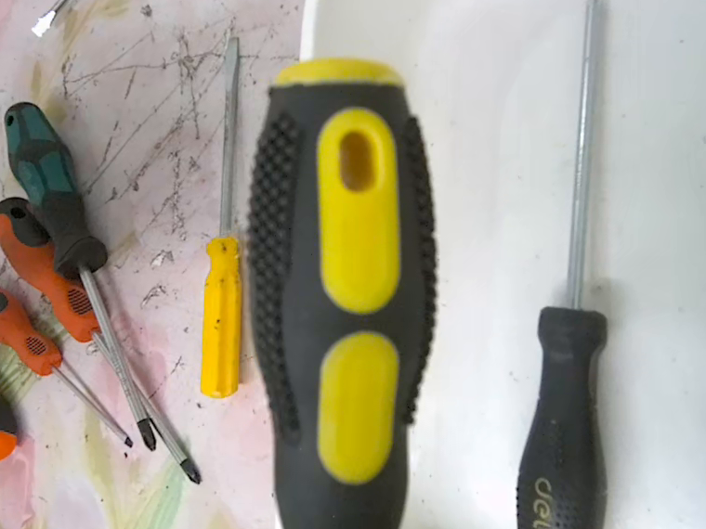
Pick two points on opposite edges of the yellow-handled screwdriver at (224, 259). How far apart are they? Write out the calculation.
Physical size ≈ 16.3 cm
Edge pixels: (218, 398), (235, 37)
Size in pixels = √((235 − 218)² + (398 − 37)²) = 361 px
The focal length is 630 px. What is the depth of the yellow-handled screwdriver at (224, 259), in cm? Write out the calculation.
Distance from the camera = focal length × physical size / size in pixels = 630 × 16.3 / 361 = 28.4 cm
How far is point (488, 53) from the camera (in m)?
0.235
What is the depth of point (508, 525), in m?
0.225
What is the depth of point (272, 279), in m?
0.079
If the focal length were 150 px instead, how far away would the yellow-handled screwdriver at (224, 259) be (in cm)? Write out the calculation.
Distance from the camera = focal length × physical size / size in pixels = 150 × 16.3 / 361 = 6.8 cm
